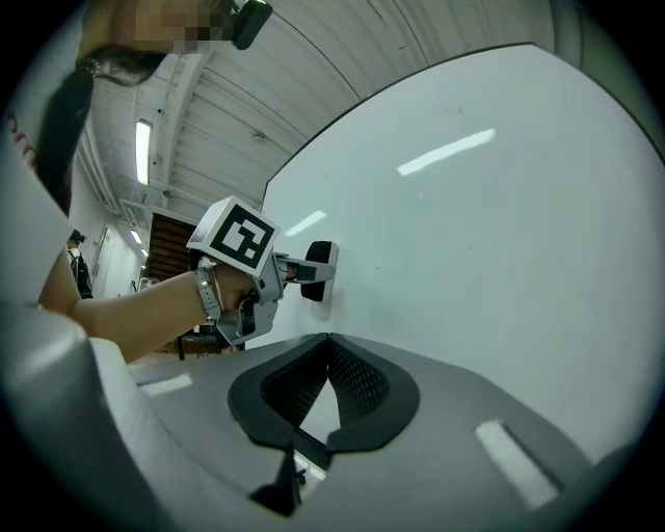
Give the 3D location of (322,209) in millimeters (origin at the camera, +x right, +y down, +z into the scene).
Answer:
(-24, -120, 341)

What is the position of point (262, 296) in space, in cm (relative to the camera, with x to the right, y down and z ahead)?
(-7.9, 3.8, 16.4)

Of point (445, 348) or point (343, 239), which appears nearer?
point (445, 348)

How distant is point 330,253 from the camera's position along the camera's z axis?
26.8cm

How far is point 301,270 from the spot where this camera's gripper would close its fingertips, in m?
0.122

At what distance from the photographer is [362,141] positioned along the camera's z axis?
0.300 metres

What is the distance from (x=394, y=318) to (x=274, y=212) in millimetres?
492

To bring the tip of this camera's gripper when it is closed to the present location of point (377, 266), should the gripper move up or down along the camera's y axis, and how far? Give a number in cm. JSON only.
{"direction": "up", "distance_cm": 4.8}

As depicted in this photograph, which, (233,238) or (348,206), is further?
(348,206)

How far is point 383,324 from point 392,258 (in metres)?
0.096

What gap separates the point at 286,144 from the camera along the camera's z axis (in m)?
1.457

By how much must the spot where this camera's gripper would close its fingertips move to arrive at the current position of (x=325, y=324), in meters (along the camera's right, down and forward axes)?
(-0.007, 0.060, 0.168)

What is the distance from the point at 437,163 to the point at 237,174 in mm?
2413

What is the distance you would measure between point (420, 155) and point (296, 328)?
0.408 meters

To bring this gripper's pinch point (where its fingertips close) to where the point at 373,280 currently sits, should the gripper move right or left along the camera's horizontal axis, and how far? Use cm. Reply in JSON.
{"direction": "right", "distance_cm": 6.7}

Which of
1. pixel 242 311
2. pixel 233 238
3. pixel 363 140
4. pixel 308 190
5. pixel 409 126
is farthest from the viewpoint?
pixel 308 190

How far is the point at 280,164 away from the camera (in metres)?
1.724

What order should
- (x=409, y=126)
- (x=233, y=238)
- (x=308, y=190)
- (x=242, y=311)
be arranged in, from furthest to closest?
1. (x=308, y=190)
2. (x=409, y=126)
3. (x=242, y=311)
4. (x=233, y=238)

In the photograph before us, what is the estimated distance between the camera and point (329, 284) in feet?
0.892

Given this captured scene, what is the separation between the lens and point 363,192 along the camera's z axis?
27.4cm

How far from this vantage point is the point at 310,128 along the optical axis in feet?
4.212

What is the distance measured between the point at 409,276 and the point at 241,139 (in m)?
2.087

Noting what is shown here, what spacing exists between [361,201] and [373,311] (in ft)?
0.630

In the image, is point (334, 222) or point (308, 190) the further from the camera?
point (308, 190)

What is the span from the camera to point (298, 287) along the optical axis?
0.345 m

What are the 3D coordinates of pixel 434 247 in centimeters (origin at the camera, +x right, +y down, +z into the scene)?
(13.0, -1.9, 18.1)

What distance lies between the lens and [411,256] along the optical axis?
199 millimetres
